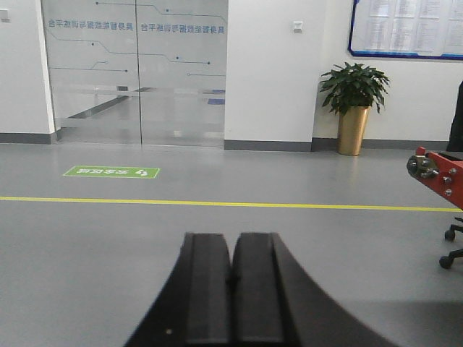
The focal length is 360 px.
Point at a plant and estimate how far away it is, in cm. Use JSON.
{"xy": [357, 84], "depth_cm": 357.0}
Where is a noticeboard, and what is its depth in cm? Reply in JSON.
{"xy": [418, 29], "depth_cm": 381.3}
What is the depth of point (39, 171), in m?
3.071
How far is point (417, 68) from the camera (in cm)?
392.2
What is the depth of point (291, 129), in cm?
387.9
